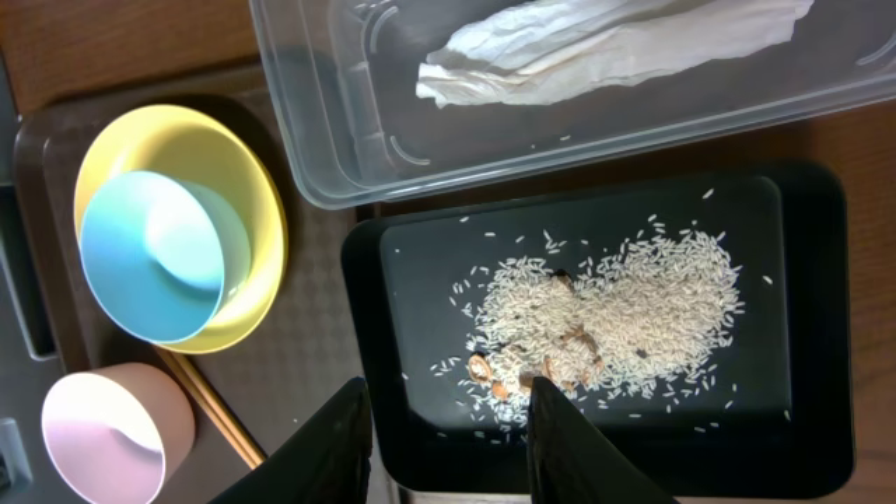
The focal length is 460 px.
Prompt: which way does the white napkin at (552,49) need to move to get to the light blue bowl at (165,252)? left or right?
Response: left

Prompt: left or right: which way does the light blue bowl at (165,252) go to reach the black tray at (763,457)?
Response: right

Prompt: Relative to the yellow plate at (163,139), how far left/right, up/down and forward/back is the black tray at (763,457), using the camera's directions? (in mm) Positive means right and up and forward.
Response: [+410, -212, -62]

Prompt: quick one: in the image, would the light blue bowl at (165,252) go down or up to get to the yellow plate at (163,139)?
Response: up

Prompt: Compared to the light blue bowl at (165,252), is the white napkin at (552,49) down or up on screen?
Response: up

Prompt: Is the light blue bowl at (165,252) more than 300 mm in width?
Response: no

